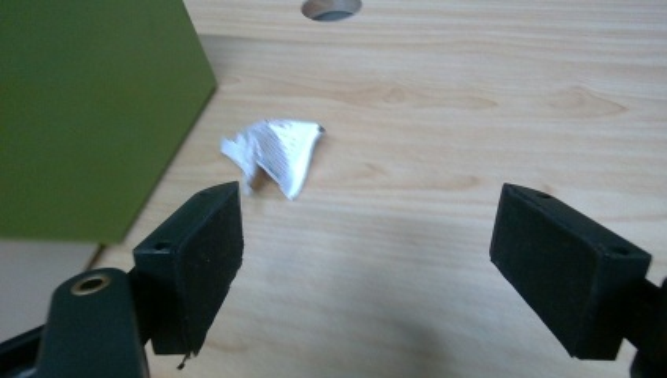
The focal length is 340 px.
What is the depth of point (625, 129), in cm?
17.9
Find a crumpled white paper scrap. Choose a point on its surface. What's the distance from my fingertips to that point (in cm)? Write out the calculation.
Where the fingertips would meet: pixel (359, 215), depth ≈ 11.2 cm
Crumpled white paper scrap: pixel (276, 155), depth ≈ 17.1 cm
Forward = object depth - fingertip depth = 17.1 - 11.2 = 5.9 cm
Right of the fingertips ≈ -3.7 cm
Down from the fingertips ≈ -2.6 cm
Total distance = √(forward² + right² + down²) = √(5.9² + (-3.7)² + (-2.6)²) = 7.4 cm
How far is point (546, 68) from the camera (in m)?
0.21
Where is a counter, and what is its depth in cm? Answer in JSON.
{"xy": [441, 118], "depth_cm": 19.5}
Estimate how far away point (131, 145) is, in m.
0.16
